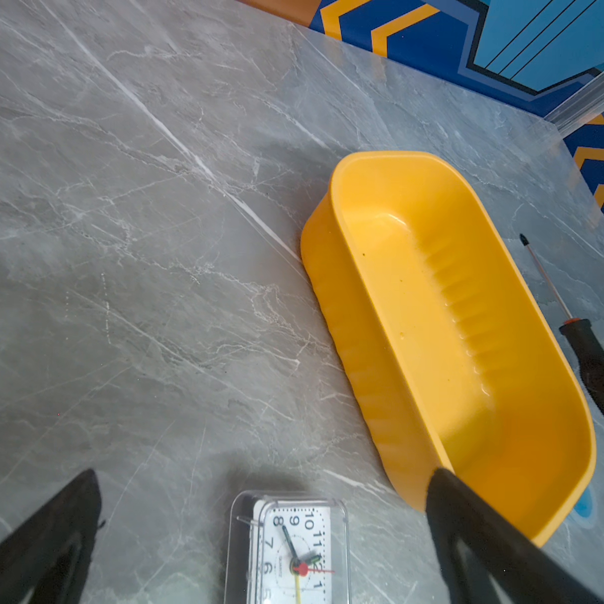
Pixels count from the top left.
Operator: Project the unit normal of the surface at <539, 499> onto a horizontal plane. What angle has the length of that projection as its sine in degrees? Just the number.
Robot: 84
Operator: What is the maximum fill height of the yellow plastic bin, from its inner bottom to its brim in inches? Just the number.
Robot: 2.5
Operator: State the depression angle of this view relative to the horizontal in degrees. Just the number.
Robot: 53
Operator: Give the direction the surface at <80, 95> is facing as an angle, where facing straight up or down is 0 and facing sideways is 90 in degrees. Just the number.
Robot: 0
